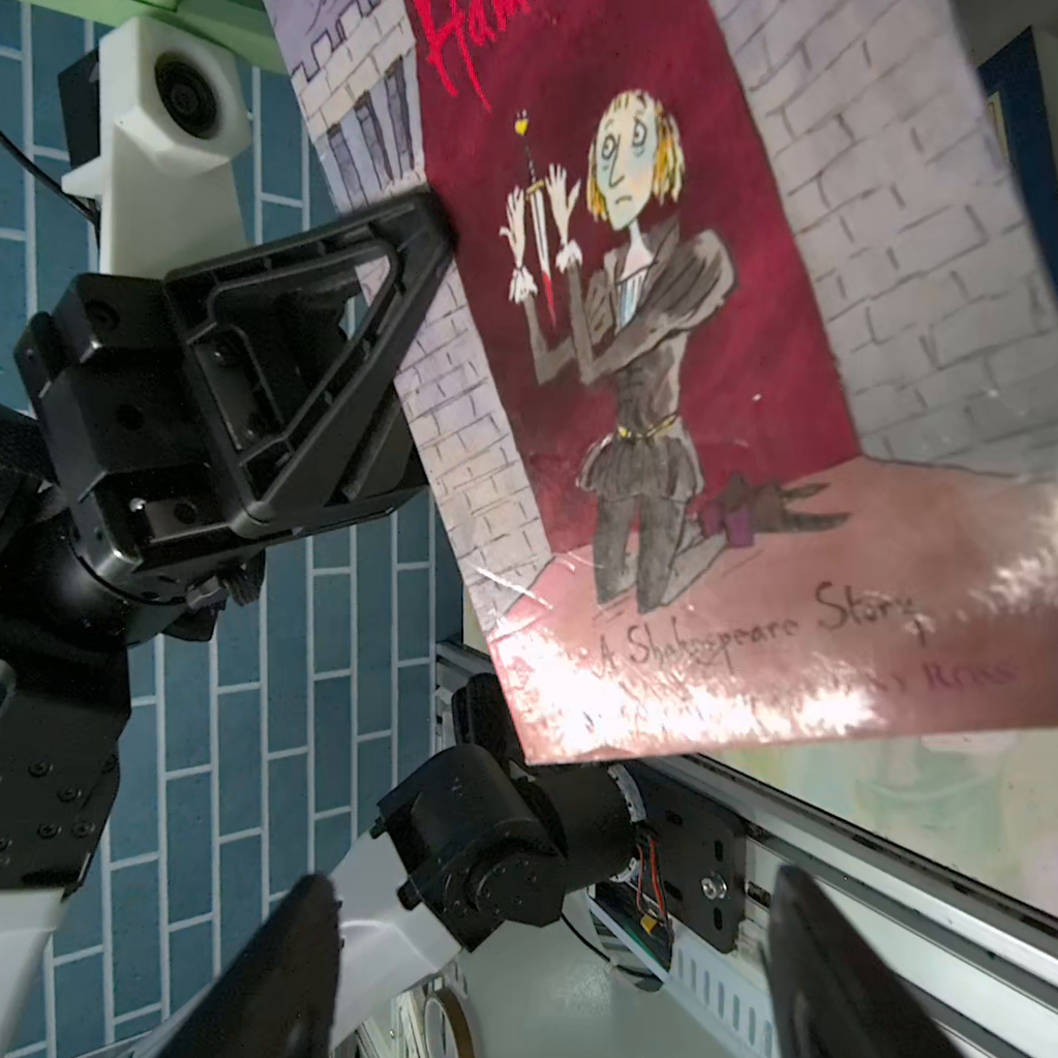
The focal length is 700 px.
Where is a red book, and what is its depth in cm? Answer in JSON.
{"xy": [714, 341], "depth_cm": 12.1}
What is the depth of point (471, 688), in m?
0.584
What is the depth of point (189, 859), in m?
0.599
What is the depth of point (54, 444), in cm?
16.2
